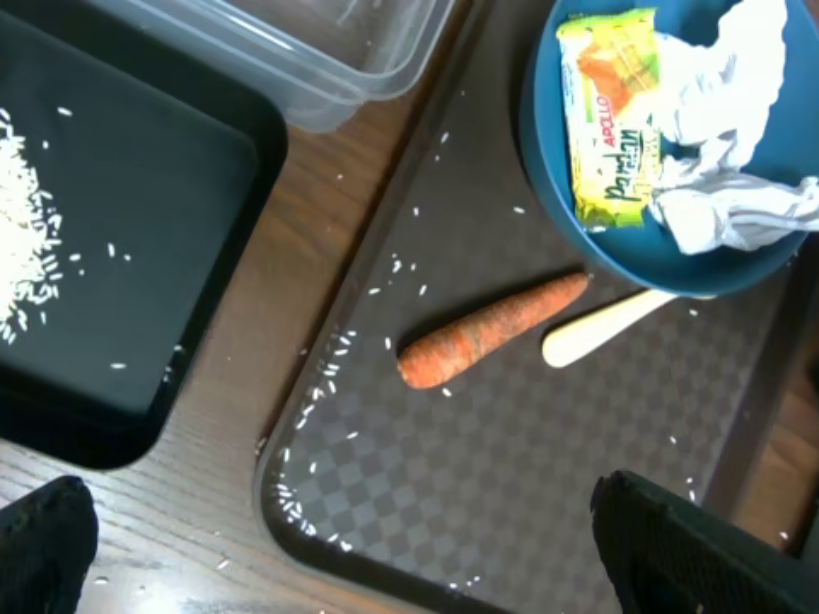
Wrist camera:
How big is the sideways gap from the hand to the white tissue at column 736, row 212, and which way (cm)? No need to be exact. Answer in JSON. Use signs: + is right. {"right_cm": 23}
Looking down from my wrist, is the large blue bowl at column 637, row 253 off to my left? Answer in JSON. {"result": false}
How far is the white tissue at column 736, row 212 from where the picture was taken (cm)? No need to be exact. Answer in JSON. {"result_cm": 32}
